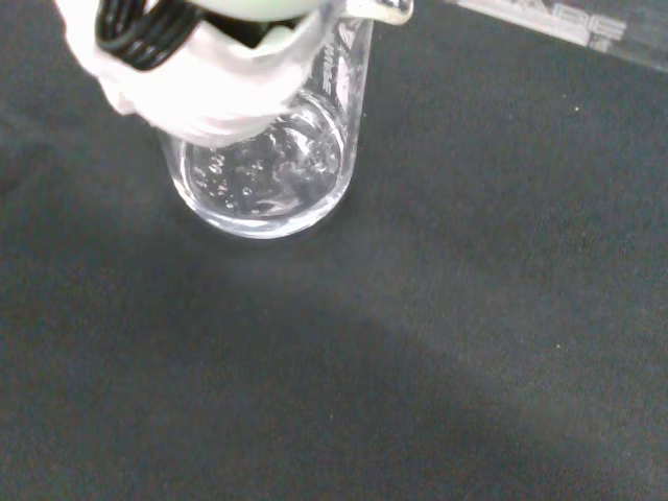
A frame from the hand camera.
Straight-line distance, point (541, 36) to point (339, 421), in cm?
18.1
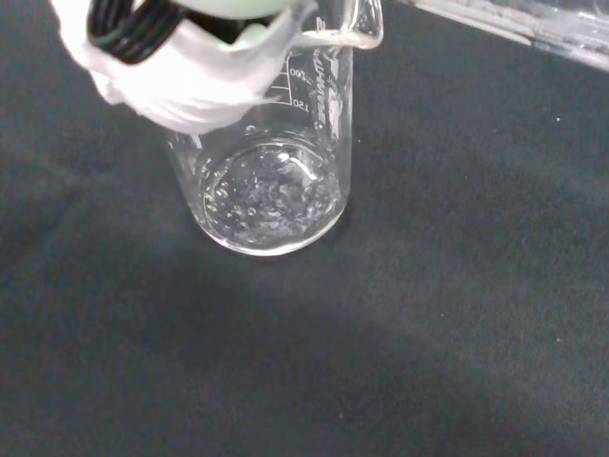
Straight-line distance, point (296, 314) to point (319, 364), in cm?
2.0
